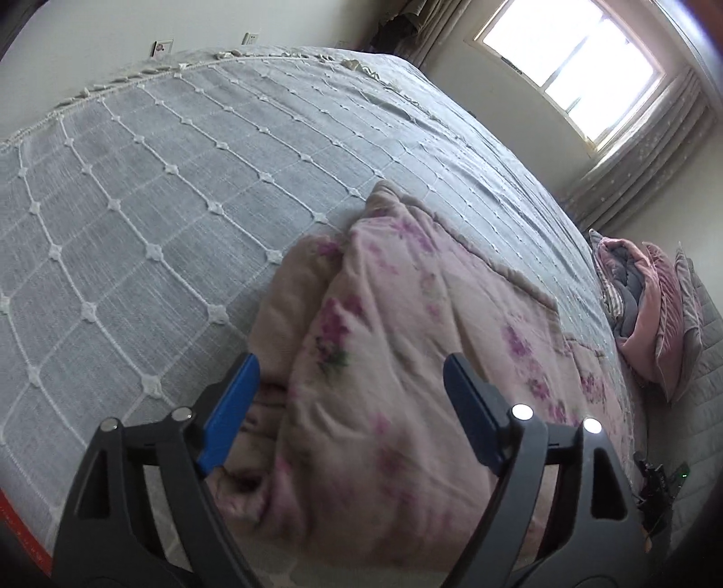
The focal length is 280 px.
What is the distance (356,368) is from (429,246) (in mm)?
122

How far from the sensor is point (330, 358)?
0.113m

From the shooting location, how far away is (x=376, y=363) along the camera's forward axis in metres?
0.115

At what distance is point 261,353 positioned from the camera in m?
0.125

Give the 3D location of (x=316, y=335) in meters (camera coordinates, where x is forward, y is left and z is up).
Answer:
(0.120, 0.015, -0.021)

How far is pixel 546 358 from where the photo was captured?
211 millimetres

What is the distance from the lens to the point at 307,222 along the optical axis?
0.242 m

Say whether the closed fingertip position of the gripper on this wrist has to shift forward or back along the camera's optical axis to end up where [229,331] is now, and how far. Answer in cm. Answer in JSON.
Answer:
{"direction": "forward", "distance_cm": 3.7}

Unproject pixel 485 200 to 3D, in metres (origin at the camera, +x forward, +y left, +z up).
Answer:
(0.485, -0.267, 0.172)

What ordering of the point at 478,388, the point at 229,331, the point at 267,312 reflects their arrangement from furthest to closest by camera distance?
1. the point at 229,331
2. the point at 267,312
3. the point at 478,388

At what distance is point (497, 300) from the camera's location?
0.213m

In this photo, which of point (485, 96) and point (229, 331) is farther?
point (485, 96)

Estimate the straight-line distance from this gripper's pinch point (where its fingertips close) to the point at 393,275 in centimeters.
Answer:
5.3

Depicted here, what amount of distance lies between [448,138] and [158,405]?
2.416 ft

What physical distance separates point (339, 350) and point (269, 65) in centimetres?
53.9

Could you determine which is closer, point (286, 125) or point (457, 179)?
point (286, 125)

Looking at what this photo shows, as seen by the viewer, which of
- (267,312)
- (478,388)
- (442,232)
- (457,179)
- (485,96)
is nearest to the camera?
(478,388)

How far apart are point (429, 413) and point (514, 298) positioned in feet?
0.631

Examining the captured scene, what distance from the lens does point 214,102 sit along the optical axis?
27.0 cm

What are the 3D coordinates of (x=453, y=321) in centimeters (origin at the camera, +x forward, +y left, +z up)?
(15.6, -6.1, -2.0)

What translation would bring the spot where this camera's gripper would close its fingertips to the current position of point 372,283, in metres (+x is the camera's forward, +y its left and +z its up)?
(0.010, -0.012, 0.037)

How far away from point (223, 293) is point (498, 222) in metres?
0.481

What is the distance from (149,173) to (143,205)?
41 mm

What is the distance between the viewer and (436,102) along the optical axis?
31.28 inches

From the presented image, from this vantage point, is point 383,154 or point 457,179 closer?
point 383,154

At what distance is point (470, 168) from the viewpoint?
548 millimetres

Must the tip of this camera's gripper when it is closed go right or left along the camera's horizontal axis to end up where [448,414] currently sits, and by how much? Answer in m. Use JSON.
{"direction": "right", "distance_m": 0.046}
